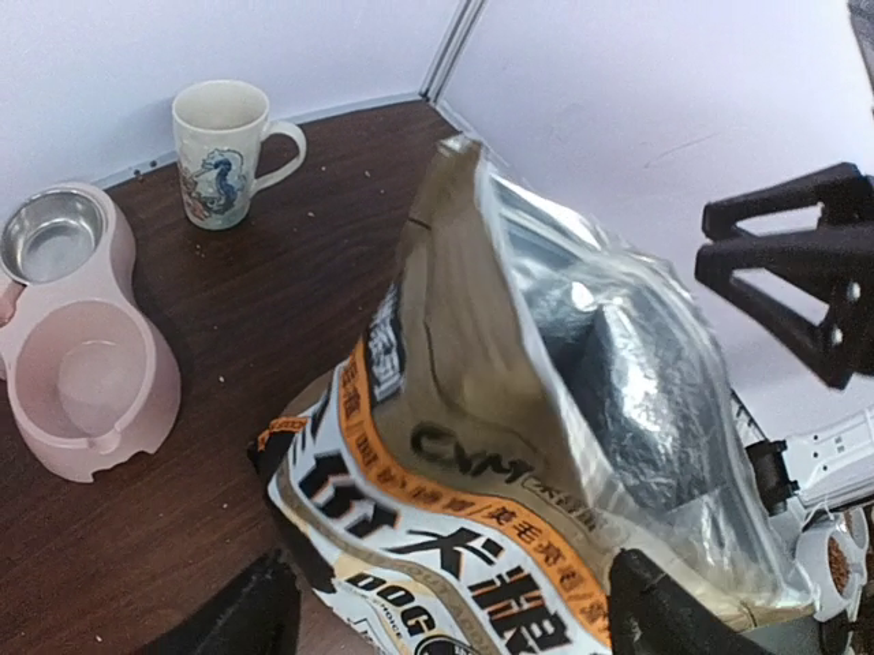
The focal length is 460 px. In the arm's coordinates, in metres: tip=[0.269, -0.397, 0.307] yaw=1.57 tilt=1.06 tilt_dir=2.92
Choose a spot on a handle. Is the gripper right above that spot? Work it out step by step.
Handle: pixel (275, 128)
Going straight down, the gripper lands at: (318, 598)
Gap right in the image ≈ -0.121 m
Gap up in the image ≈ 0.369 m
Image right, in the arm's axes = (cos(yaw), sin(yaw)) = (cos(1.57), sin(1.57)) = (0.001, 1.000)
Image up, in the arm's axes = (-sin(yaw), cos(yaw)) = (-1.000, 0.001)
Move = gap right × image right + gap up × image up = -0.121 × (0.001, 1.000) + 0.369 × (-1.000, 0.001) = (-0.369, -0.121) m
New position = tip + move = (0.269, -0.397) + (-0.369, -0.121) = (-0.100, -0.518) m
Distance to move = √((-0.369)² + (-0.121)²) = 0.388 m
Lined up (within 0.02 m)? 0.388 ≥ 0.02, so no
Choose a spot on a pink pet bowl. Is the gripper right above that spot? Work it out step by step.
Pink pet bowl: pixel (92, 371)
Going straight down, the gripper lands at: (318, 598)
Gap right in the image ≈ -0.233 m
Gap up in the image ≈ 0.148 m
Image right, in the arm's axes = (cos(yaw), sin(yaw)) = (cos(1.57), sin(1.57)) = (0.001, 1.000)
Image up, in the arm's axes = (-sin(yaw), cos(yaw)) = (-1.000, 0.001)
Move = gap right × image right + gap up × image up = -0.233 × (0.001, 1.000) + 0.148 × (-1.000, 0.001) = (-0.148, -0.233) m
New position = tip + move = (0.269, -0.397) + (-0.148, -0.233) = (0.121, -0.630) m
Distance to move = √((-0.148)² + (-0.233)²) = 0.276 m
Lined up (within 0.02 m)? 0.276 ≥ 0.02, so no
